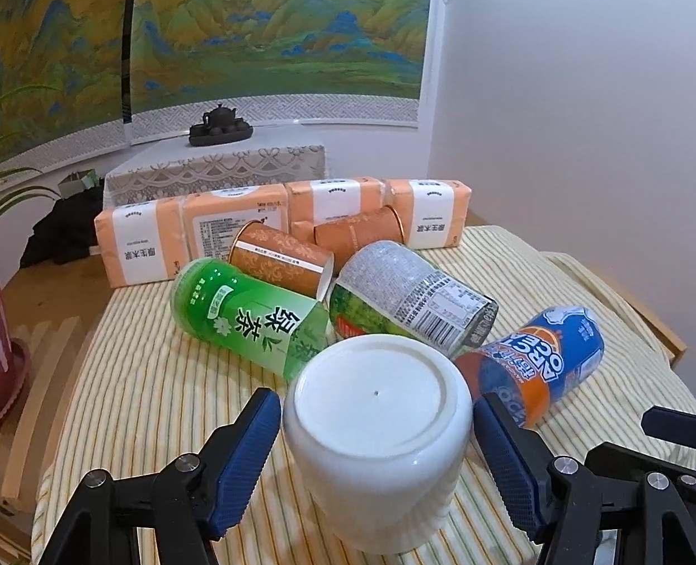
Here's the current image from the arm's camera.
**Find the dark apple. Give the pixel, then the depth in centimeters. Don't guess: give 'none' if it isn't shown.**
none

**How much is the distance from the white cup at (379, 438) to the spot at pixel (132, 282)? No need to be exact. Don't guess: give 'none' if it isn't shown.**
36 centimeters

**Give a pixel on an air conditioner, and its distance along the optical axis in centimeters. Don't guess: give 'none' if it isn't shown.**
none

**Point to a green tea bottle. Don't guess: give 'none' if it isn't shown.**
(253, 320)

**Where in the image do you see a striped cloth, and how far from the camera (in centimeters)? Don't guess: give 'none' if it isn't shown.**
(152, 424), 20 centimeters

